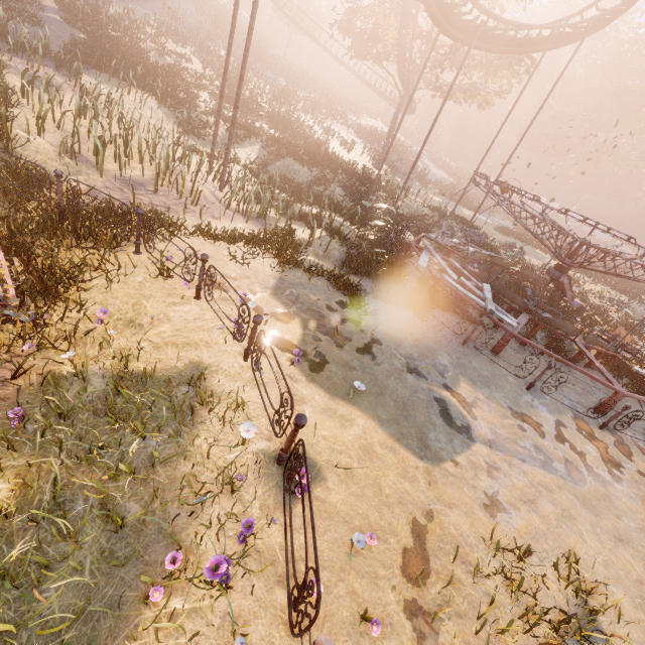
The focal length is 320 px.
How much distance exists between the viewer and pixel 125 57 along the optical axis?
61.7 feet

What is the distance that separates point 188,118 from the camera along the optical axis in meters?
18.4

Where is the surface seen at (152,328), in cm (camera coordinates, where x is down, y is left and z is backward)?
(10, 302, -574)

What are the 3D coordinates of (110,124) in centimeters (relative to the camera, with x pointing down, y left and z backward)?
(-724, 776, -1180)

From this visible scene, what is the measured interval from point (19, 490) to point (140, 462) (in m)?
1.10

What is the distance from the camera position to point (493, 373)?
8867 millimetres

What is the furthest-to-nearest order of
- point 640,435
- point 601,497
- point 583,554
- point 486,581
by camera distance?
point 640,435, point 601,497, point 583,554, point 486,581

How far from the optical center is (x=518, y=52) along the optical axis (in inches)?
682

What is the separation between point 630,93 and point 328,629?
7396 cm

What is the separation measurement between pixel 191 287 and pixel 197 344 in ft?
6.13

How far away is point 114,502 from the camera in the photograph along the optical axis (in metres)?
3.47

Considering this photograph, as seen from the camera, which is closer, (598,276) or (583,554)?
(583,554)

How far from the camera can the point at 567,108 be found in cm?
5825

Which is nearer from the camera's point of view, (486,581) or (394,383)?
(486,581)

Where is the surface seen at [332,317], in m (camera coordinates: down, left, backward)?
(-0.11, -0.24, -8.12)

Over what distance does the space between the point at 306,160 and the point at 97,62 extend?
11635mm

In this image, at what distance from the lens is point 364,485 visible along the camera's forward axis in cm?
462

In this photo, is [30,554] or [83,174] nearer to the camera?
[30,554]

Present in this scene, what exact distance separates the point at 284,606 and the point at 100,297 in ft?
17.9

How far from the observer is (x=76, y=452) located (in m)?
3.78

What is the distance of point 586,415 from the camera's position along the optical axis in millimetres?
8508

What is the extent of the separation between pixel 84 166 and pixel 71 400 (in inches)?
340

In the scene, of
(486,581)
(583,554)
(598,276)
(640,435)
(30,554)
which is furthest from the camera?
(598,276)
